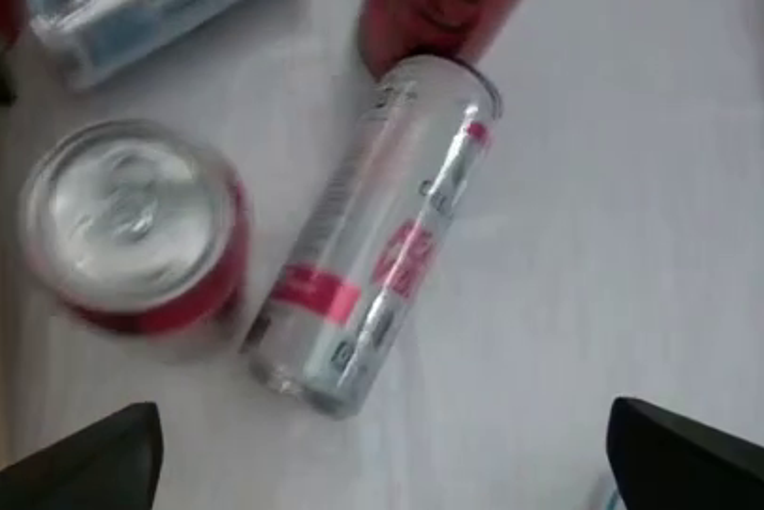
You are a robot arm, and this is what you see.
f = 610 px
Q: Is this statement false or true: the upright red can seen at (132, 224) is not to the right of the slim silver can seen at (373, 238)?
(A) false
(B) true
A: B
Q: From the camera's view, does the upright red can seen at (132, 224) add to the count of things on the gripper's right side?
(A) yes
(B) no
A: B
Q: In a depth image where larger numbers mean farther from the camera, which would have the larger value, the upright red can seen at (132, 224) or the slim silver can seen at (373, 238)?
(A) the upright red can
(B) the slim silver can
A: B
